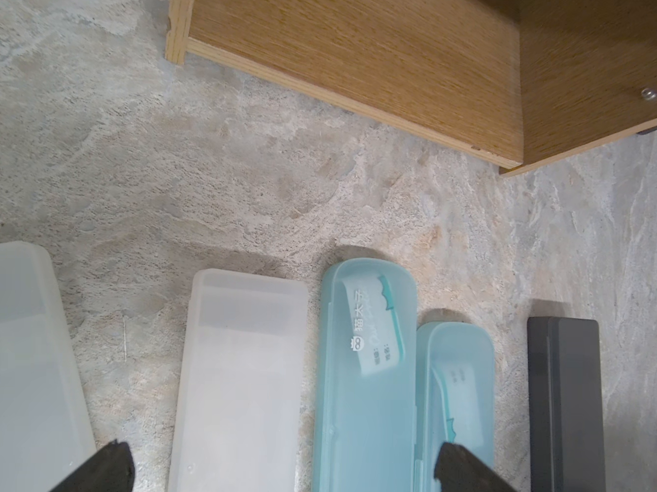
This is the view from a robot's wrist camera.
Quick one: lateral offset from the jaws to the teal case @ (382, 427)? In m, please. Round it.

Right: 0.07 meters.

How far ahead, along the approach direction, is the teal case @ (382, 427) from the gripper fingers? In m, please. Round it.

Around 0.09 meters.

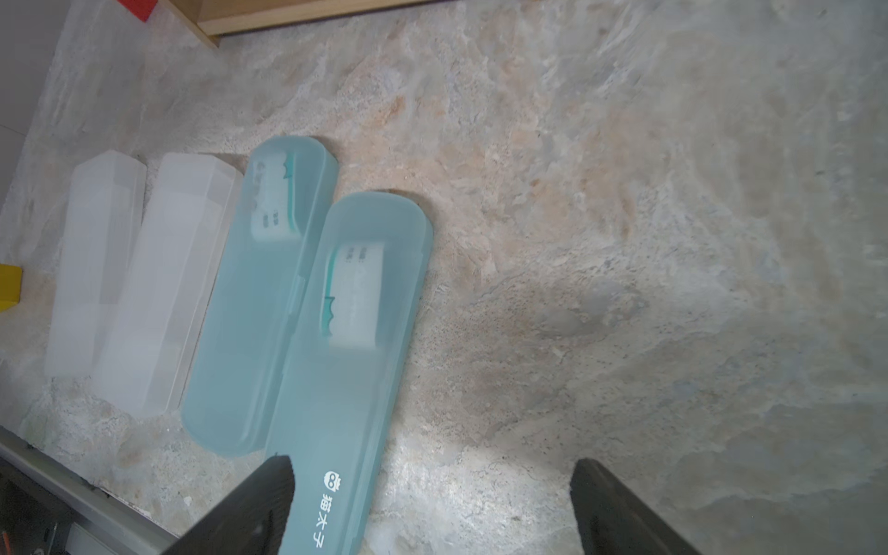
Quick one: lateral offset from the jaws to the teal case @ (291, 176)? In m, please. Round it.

Left: 0.11 meters.

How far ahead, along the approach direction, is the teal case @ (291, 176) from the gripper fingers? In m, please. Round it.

Around 0.18 meters.

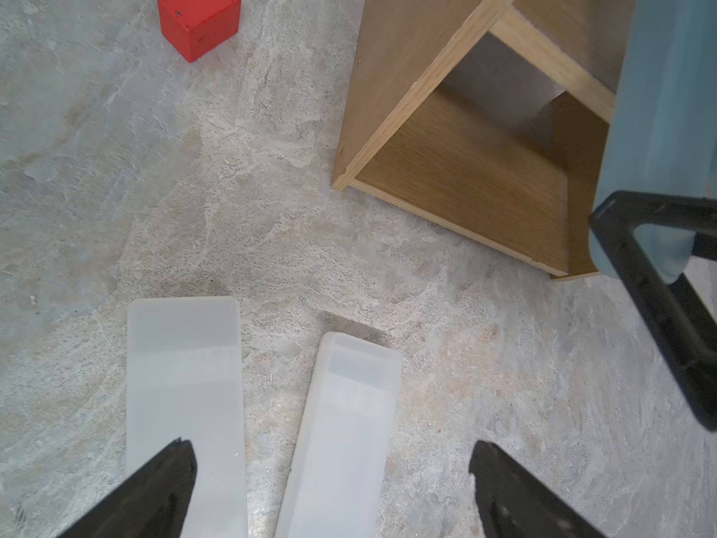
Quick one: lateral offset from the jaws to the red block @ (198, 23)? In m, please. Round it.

Left: 0.10 meters.

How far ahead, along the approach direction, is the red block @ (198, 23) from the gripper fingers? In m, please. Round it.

Around 0.21 meters.

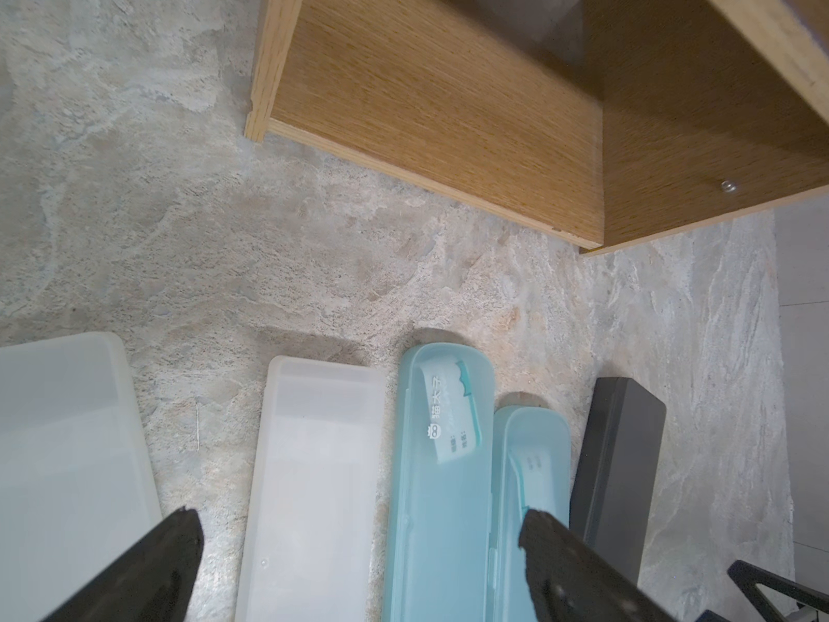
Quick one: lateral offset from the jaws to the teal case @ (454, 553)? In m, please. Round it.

Right: 0.06 meters.

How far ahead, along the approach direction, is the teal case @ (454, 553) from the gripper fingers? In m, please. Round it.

Around 0.08 meters.

